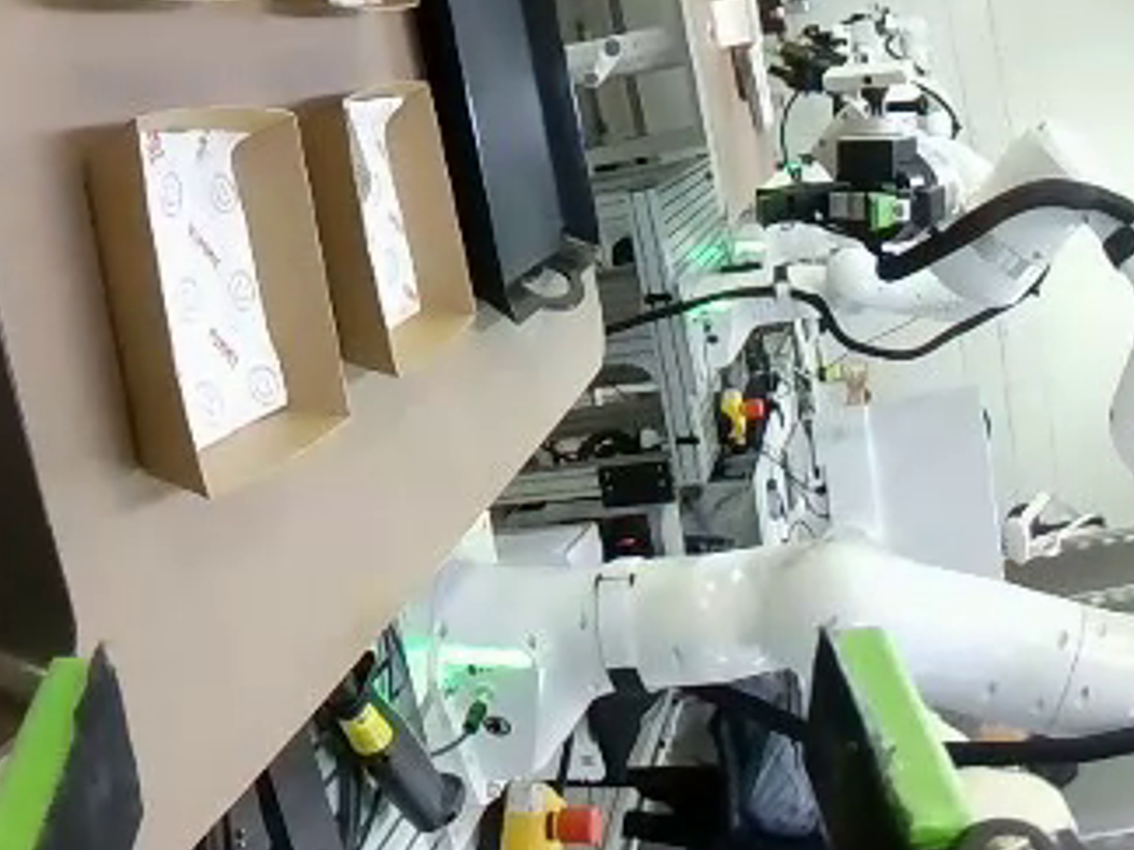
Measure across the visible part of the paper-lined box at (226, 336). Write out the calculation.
True size ≈ 15.3 cm
Edge pixels: (183, 111), (253, 476)
Apparent size = √((253 − 183)² + (476 − 111)²) = 372 px
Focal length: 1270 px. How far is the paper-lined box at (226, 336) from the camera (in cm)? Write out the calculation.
Depth = focal length × true size ÷ apparent size = 1270 × 15.3 ÷ 372 = 52.2 cm
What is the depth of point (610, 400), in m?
2.619
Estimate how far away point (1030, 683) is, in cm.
88.0
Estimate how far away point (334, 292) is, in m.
0.631
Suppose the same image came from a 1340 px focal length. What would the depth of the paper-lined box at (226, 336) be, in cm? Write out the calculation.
Depth = focal length × true size ÷ apparent size = 1340 × 15.3 ÷ 372 = 55.1 cm
